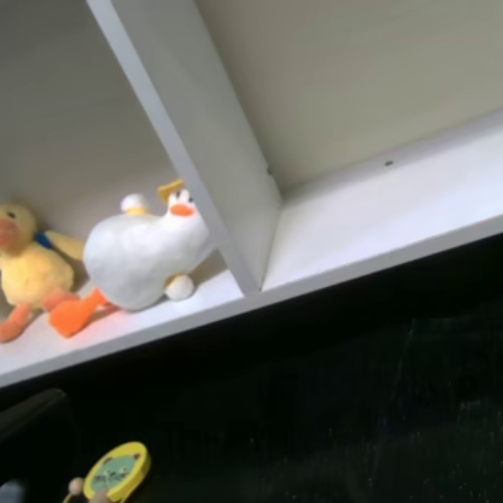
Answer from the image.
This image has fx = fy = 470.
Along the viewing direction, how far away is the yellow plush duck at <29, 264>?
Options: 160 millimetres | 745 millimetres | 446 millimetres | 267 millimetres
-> 446 millimetres
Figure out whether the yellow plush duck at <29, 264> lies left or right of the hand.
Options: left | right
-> left
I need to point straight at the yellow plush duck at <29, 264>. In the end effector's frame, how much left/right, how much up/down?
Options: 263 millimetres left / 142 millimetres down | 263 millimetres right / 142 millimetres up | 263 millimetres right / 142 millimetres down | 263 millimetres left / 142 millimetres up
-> 263 millimetres left / 142 millimetres down
